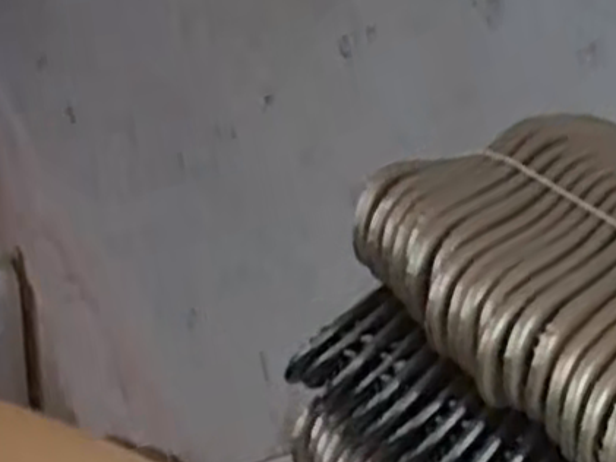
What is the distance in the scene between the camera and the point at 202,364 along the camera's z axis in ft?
4.273

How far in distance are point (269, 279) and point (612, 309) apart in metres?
0.760

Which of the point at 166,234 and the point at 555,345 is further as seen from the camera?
the point at 166,234

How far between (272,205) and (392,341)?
598 millimetres

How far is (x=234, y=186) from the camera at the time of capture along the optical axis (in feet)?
3.606

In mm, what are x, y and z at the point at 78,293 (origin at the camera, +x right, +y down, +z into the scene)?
(-294, 80, 1431)

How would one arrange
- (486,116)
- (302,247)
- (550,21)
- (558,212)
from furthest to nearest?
(302,247)
(486,116)
(550,21)
(558,212)

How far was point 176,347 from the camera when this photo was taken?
131.3cm

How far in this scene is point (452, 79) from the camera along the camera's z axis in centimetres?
76.1

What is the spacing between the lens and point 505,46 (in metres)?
0.713

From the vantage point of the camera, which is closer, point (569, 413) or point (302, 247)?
point (569, 413)

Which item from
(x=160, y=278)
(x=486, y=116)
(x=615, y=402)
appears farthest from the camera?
(x=160, y=278)

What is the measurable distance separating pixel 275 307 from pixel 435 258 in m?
0.743

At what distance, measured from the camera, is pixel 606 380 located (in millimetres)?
408

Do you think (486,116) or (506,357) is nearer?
(506,357)

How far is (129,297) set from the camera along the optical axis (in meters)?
1.331

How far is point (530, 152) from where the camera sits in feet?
1.827

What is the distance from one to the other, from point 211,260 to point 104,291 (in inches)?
9.35

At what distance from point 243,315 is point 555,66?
24.30 inches

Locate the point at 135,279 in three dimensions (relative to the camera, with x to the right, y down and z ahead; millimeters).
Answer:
(-202, 58, 1304)

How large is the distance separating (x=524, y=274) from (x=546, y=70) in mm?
274

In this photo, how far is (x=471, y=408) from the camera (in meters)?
0.469

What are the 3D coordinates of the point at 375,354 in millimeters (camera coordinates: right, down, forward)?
(31, 57, 503)
